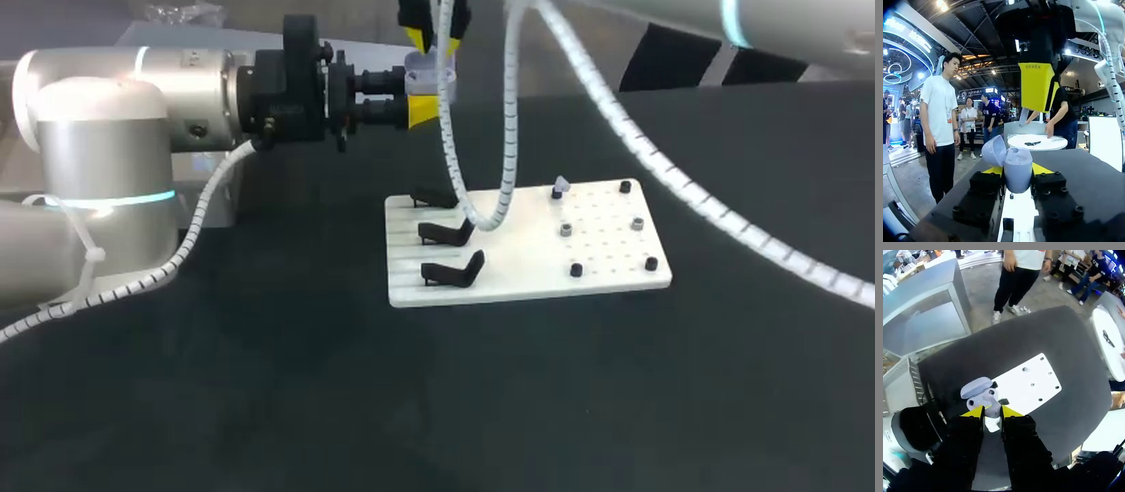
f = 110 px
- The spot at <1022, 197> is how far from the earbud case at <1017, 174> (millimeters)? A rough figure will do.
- Roughly 231 mm.
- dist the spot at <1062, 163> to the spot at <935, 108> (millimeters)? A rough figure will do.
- Best guess: 900 mm.
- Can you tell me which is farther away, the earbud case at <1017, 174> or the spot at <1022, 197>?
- Farther: the spot at <1022, 197>
